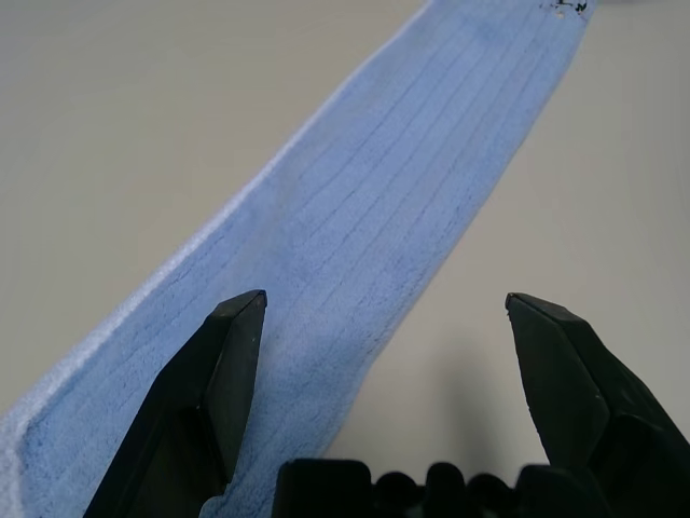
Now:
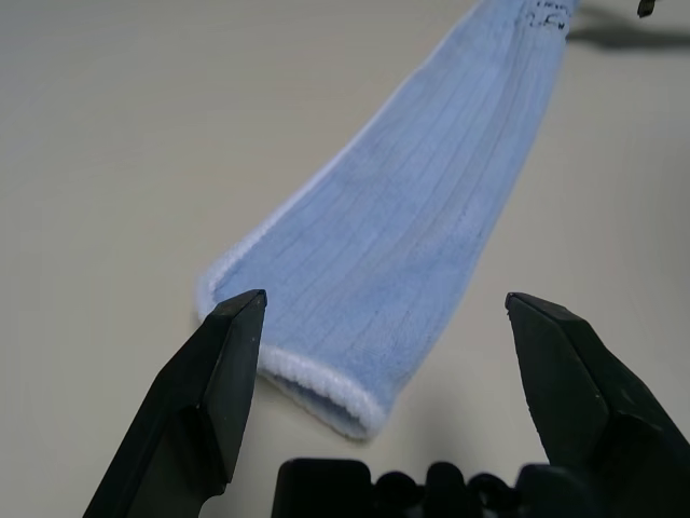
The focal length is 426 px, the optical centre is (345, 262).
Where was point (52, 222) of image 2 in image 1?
[70, 181]
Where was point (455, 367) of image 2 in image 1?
[496, 336]
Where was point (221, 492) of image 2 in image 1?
on the gripper
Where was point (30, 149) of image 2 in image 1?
[47, 103]
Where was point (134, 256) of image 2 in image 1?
[152, 215]
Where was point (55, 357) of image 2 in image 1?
[77, 323]
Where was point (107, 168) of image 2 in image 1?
[123, 121]
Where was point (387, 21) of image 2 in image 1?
out of view
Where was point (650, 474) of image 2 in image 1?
on the gripper
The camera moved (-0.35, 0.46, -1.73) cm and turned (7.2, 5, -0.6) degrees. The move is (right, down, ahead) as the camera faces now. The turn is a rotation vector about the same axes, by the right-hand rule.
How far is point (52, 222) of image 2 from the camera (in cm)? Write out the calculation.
In image 1: (70, 181)
Lens distortion: small
With the camera's turn undone = (70, 181) rotated by (-7.2, -5, 0.6) degrees = (20, 229)
Shift in x = 20 − 52 = -32 px
Pixels from centre = 20 − 345 = -325 px
Depth = (focal length × move right − pixels from centre × move ahead) ÷ shift = (426 × (-0.35) − (-325) × (-1.73)) ÷ (-32) = (-149.1 − 562.25) ÷ (-32) = -711.35 ÷ (-32) = 22.2 cm
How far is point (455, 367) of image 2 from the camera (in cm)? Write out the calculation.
In image 1: (496, 336)
Lens distortion: small
With the camera's turn undone = (496, 336) rotated by (-7.2, -5, 0.6) degrees = (458, 391)
Shift in y = 391 − 367 = 24 px
Pixels from centre = 391 − 262 = 129 px
Depth = (focal length × move down − pixels from centre × move ahead) ÷ shift = (426 × 0.46 − 129 × (-1.73)) ÷ 24 = (195.96 − (-223.17)) ÷ 24 = 419.13 ÷ 24 = 17.5 cm
